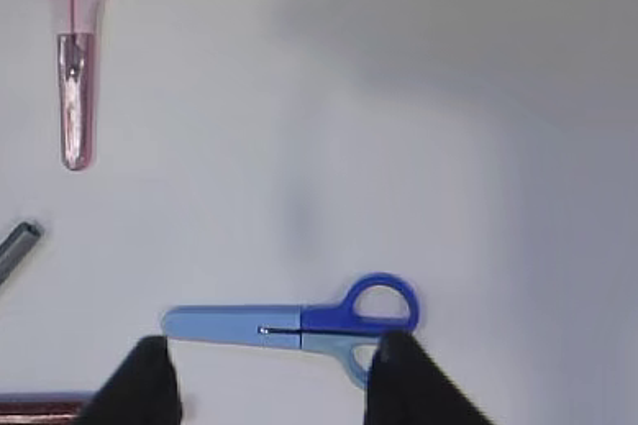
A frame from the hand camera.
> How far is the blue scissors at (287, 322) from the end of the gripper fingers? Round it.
26 cm
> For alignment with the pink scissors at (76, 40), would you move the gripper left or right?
Left
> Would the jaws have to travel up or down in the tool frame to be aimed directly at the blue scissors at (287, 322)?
Down
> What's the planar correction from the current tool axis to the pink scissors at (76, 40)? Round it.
Left: 9 cm; down: 3 cm
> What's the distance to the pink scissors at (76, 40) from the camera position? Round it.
41 cm
